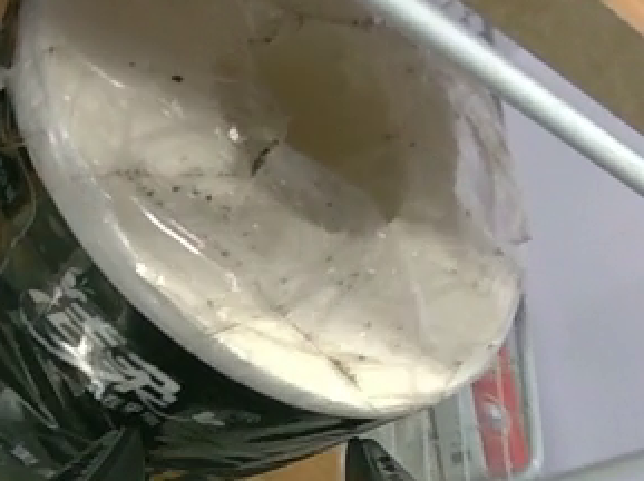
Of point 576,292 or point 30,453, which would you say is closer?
point 30,453

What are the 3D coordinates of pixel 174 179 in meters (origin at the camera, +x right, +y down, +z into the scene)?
(-0.021, -0.009, 0.125)

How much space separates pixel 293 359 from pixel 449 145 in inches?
2.02

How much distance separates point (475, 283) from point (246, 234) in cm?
4.2

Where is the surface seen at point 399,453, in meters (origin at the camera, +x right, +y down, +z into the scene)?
(0.058, 0.158, 0.638)

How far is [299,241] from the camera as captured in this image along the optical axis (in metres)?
0.13

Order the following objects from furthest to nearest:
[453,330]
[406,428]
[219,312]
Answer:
[406,428]
[453,330]
[219,312]

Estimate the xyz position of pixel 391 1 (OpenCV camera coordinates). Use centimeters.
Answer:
(0.6, -2.2, 8.3)

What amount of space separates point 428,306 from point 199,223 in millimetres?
40

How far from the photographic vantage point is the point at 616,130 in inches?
4.33

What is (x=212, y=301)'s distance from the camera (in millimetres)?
121

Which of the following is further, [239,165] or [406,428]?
[406,428]

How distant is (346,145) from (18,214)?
0.173 ft

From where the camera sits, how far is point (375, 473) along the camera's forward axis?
4.73 inches

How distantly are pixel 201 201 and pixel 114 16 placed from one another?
0.094 feet

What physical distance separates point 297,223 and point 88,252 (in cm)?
3.3

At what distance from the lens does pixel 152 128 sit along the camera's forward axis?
125 mm

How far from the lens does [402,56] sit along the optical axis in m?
0.15

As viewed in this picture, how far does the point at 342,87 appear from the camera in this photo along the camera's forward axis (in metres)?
0.14

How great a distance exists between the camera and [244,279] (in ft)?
0.41

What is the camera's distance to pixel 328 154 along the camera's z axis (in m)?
0.14

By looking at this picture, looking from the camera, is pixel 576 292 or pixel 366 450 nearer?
pixel 366 450

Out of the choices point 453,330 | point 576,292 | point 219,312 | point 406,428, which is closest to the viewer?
point 219,312
